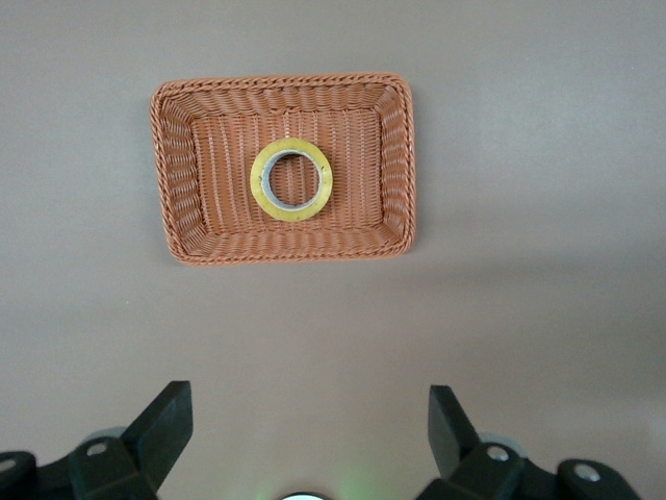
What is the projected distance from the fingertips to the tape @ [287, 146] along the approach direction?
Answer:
400 mm
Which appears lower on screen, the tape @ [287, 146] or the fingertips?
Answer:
The fingertips
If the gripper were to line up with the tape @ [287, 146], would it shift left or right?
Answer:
Left
